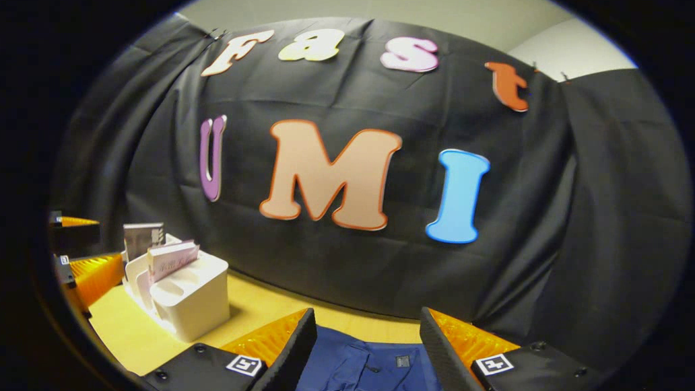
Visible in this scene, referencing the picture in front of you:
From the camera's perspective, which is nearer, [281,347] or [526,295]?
[281,347]

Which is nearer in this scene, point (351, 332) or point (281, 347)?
point (281, 347)

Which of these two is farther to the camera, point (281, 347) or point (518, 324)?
point (518, 324)

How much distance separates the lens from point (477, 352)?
60 mm

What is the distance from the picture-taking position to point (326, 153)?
0.553m

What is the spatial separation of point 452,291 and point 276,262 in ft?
1.861

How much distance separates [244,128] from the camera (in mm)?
560

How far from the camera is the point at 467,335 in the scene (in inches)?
3.14

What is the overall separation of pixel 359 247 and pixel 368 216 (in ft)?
0.343

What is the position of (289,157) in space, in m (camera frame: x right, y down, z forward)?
(-0.157, -0.116, 0.558)

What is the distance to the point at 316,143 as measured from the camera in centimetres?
55.1

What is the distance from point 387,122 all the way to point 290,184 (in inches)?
12.58

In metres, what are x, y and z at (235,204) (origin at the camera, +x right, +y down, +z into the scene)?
(-0.348, 0.025, 0.602)

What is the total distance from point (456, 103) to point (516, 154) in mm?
271

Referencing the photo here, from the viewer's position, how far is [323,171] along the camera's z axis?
1.824ft

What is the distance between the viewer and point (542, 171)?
488 millimetres

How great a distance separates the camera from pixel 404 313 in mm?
582
